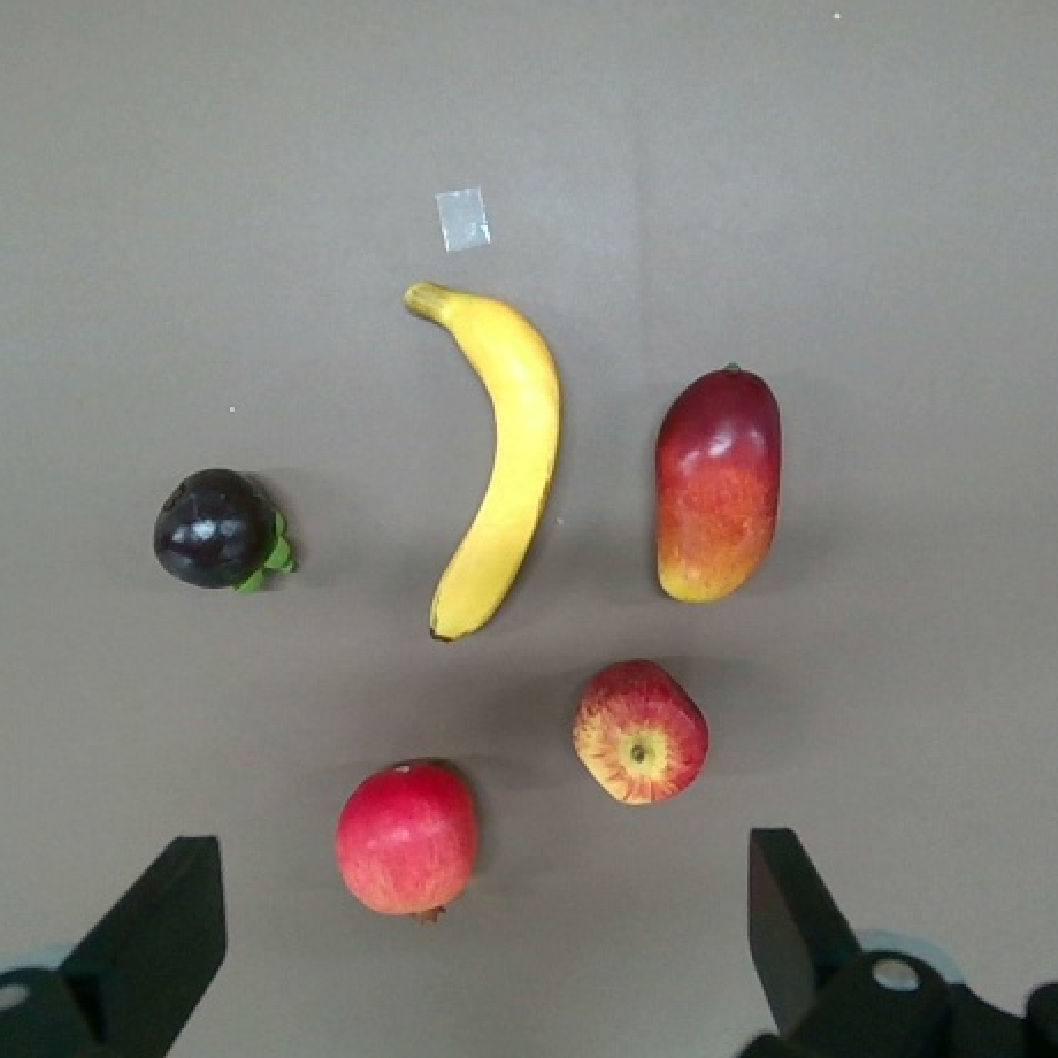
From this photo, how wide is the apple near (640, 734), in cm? 6.3 cm or so.
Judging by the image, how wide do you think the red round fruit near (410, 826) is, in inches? I'd put it at 3.0 in.
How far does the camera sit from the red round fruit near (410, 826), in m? That's 0.464 m.
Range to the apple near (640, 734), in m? Somewhere near 0.451 m.
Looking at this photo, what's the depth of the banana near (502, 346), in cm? Looks like 44.9 cm.
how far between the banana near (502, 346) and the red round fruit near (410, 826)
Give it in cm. Best guess: 25.3 cm.
